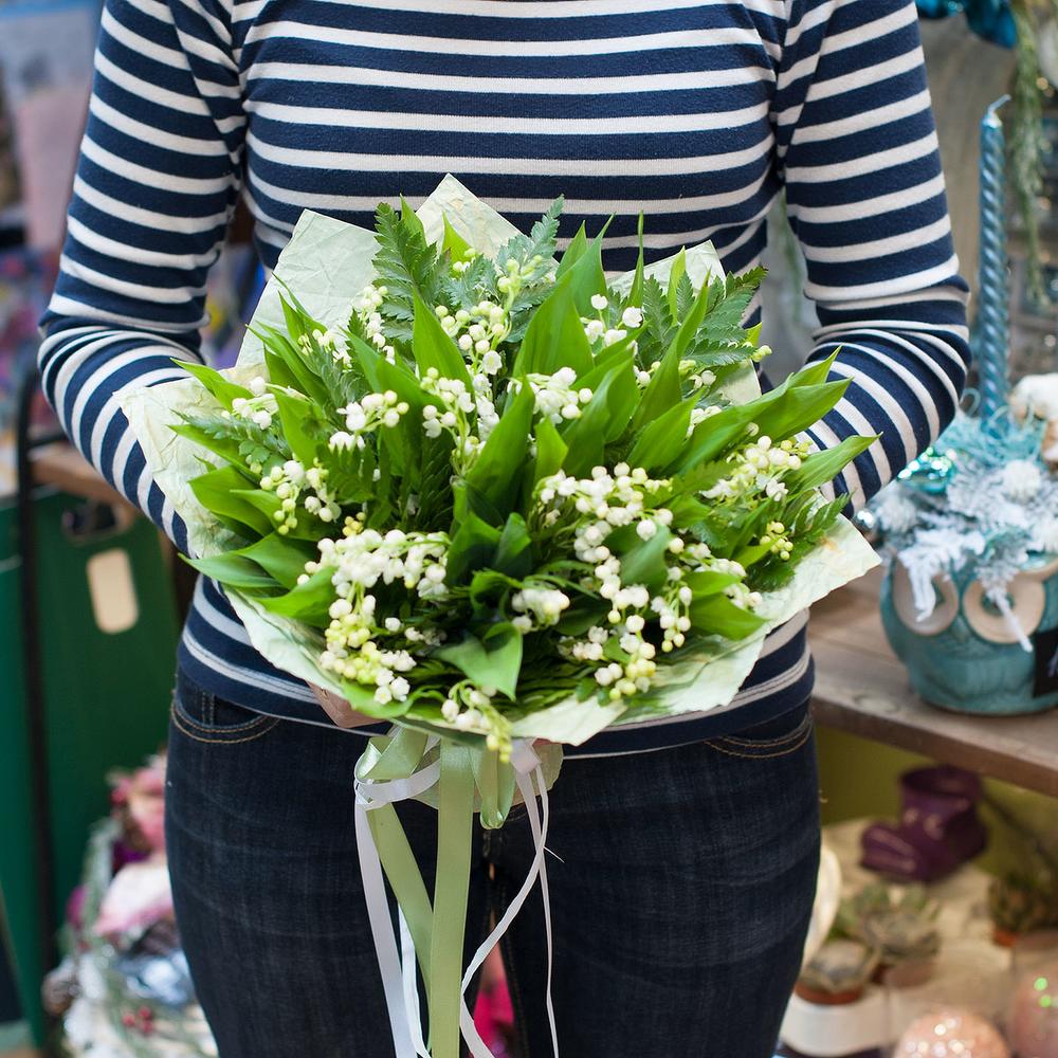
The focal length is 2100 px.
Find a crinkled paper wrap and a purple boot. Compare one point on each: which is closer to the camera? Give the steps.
Crinkled paper wrap: pixel (326, 297), depth ≈ 117.7 cm
Purple boot: pixel (928, 826), depth ≈ 192.2 cm
Comparison: 117.7 < 192.2
Answer: crinkled paper wrap
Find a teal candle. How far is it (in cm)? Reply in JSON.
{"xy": [993, 271], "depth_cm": 157.9}
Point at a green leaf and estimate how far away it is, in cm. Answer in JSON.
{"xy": [404, 269], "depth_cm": 113.0}
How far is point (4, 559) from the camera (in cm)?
214.7
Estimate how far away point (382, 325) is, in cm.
112.2
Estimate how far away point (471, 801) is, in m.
1.121
